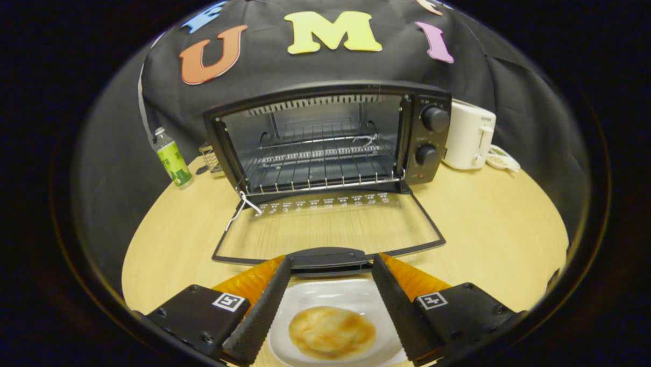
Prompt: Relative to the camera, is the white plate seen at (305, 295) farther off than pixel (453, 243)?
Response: No.

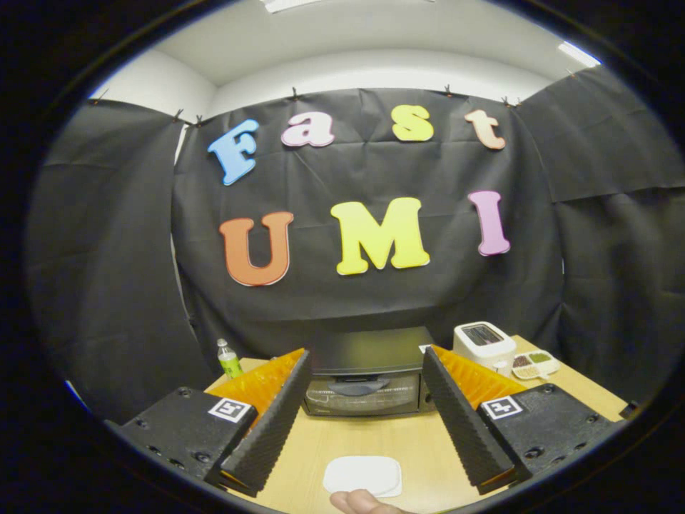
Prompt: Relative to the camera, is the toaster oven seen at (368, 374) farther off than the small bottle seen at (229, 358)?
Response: No.

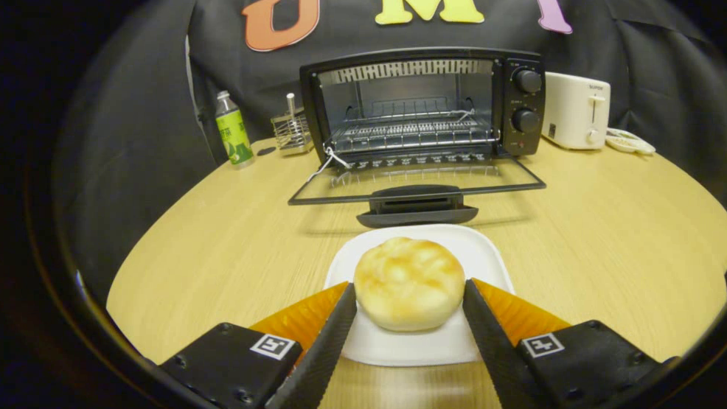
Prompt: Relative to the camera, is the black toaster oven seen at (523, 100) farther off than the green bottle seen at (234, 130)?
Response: No.

